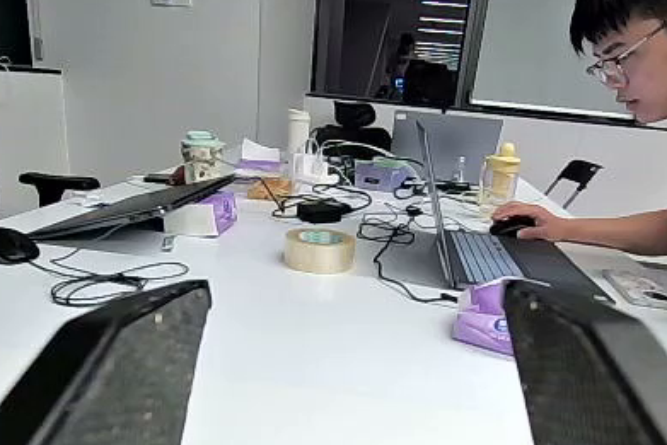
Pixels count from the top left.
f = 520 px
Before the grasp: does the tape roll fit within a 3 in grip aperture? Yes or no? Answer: No.
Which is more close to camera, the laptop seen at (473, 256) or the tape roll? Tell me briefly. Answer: The tape roll, by the look of it.
